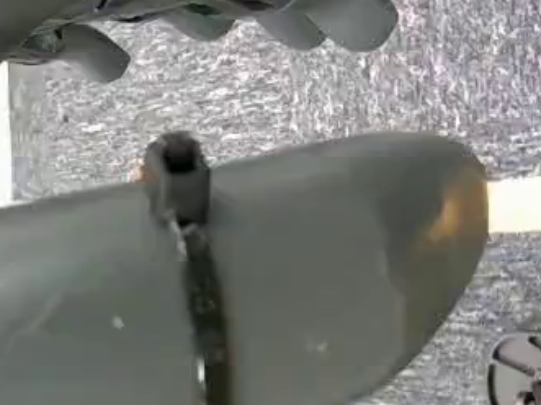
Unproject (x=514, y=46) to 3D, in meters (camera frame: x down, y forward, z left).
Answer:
(-0.120, 0.555, -0.185)

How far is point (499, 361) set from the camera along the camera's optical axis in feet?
1.847

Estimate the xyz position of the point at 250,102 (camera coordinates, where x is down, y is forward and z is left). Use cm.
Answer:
(-10.3, 72.4, 2.2)

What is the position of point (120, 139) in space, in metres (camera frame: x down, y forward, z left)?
(-0.078, 0.859, 0.188)

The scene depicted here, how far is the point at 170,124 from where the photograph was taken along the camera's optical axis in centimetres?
80.3

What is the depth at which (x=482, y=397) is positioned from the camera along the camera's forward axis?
0.583 m

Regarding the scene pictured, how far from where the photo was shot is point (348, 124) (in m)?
0.652

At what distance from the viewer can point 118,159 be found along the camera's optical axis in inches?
34.01

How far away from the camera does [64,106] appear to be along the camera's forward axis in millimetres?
930

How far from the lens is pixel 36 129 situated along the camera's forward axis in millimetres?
975

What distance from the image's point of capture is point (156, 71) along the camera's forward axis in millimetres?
812

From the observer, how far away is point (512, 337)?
559 millimetres
